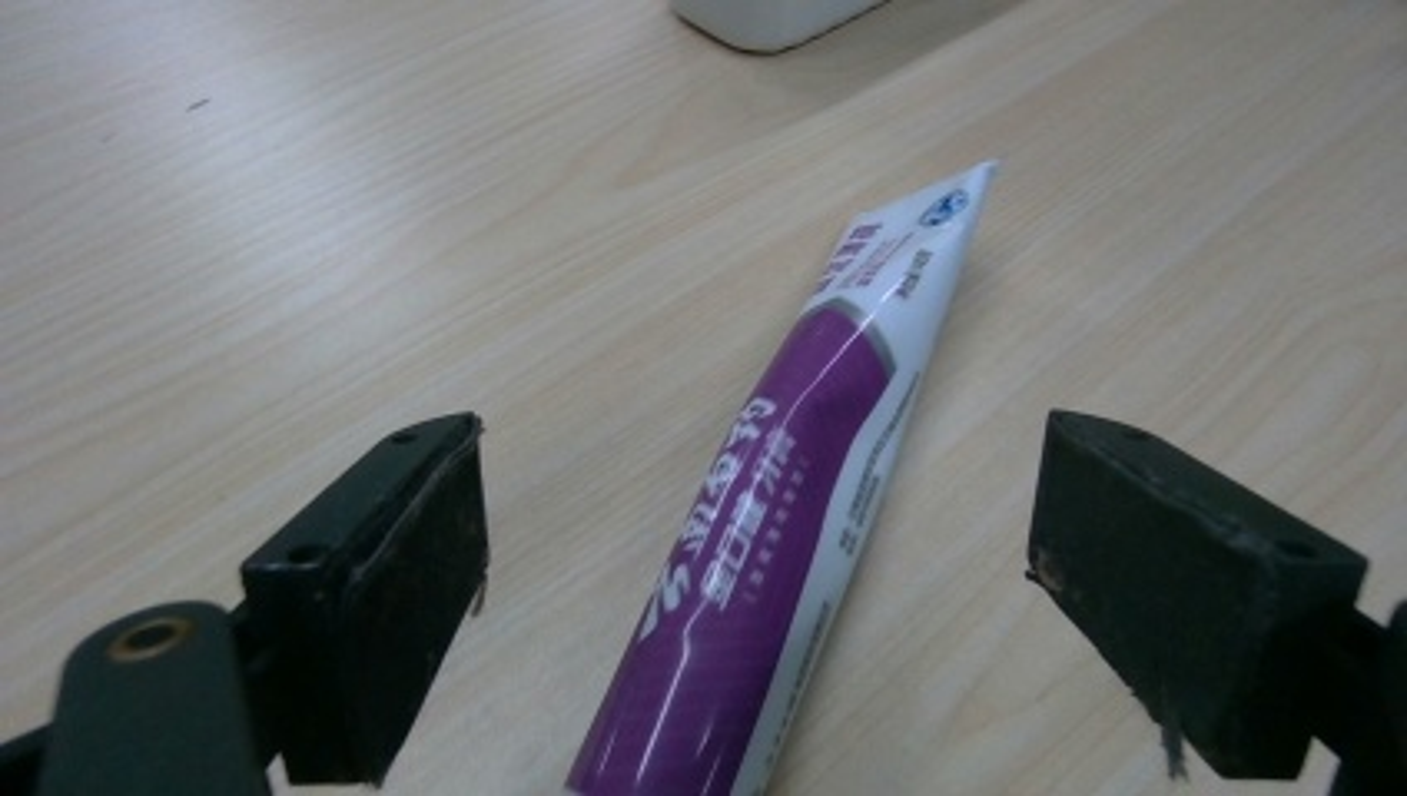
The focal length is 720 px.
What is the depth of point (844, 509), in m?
0.14
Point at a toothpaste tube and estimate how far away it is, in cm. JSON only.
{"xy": [695, 711], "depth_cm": 11.4}
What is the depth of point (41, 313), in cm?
21.7
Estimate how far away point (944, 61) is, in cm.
26.6
